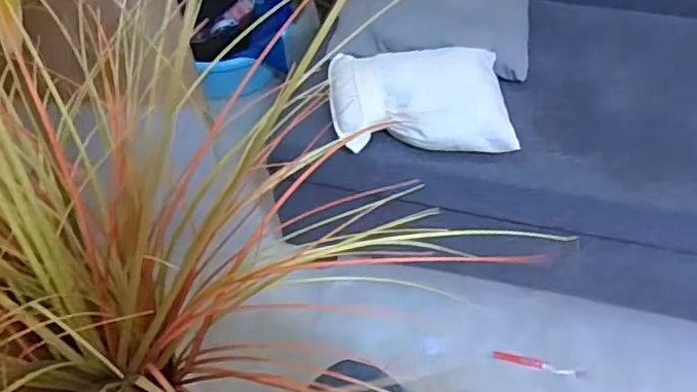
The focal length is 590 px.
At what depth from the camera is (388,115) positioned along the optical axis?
2.838 feet

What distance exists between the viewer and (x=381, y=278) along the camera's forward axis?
111.1 cm

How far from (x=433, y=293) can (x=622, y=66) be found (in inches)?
21.58

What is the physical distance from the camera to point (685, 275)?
1.045 metres

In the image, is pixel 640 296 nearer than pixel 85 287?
No

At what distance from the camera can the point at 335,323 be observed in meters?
1.106

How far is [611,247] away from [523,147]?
1.056 ft

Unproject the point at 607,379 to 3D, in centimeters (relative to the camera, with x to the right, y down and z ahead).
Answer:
(49.2, 34.5, 109.1)

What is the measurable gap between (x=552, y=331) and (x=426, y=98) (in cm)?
55.0

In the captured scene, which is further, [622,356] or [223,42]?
[223,42]

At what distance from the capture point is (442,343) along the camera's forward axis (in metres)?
1.117

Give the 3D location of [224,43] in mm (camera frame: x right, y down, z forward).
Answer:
(-295, -370, 1428)

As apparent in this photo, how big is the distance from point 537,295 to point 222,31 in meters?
0.944

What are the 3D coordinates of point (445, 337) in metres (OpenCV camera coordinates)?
(0.189, 0.270, 1.118)

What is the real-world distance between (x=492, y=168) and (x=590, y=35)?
1.335 feet

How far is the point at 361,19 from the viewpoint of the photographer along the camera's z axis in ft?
3.384

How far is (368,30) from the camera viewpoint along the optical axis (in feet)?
3.262

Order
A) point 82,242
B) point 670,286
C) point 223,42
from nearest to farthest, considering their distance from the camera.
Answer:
point 82,242
point 670,286
point 223,42

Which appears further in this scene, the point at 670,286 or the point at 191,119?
the point at 191,119

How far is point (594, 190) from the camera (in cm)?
90.0

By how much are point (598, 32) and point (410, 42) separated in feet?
1.231

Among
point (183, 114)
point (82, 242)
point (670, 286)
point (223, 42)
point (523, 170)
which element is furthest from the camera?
point (223, 42)

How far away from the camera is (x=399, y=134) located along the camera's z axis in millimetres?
874
